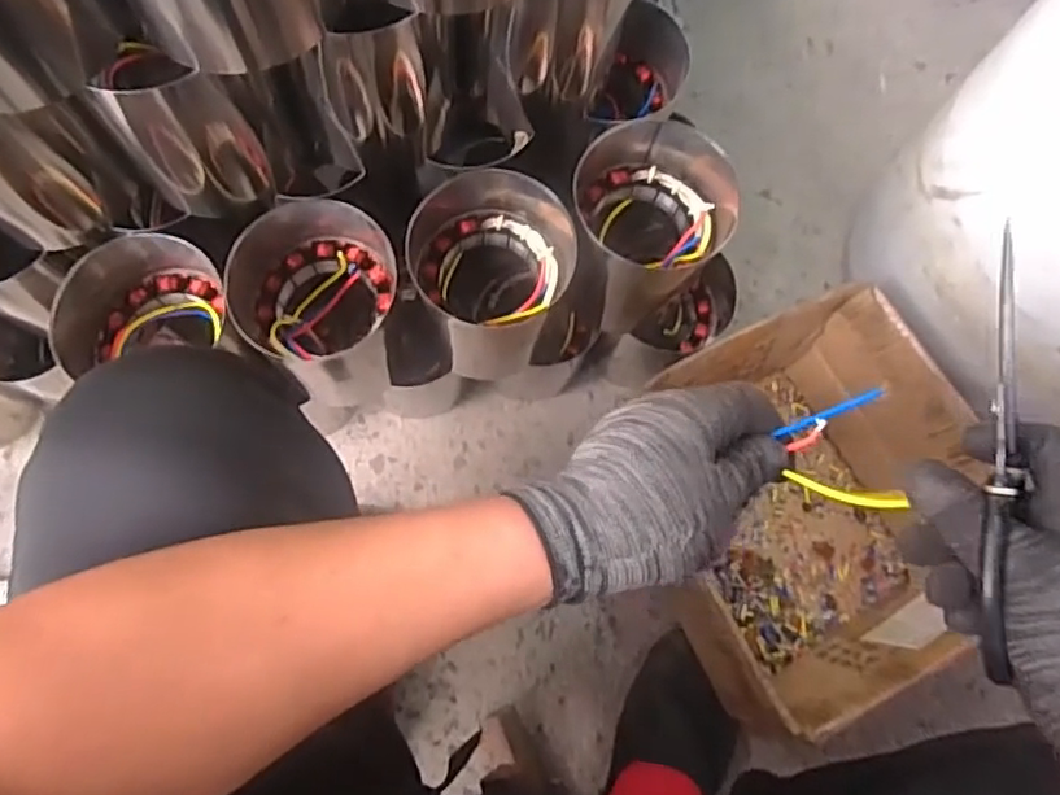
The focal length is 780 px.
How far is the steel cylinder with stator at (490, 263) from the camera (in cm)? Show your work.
Edge pixels: (490, 168), (490, 383)
Physical span ~ 18.9 cm
Span in the image = 383 - 168 = 215 px
Distance = focal length * physical span / span in the image = 780 * 18.9 / 215 = 68.6 cm
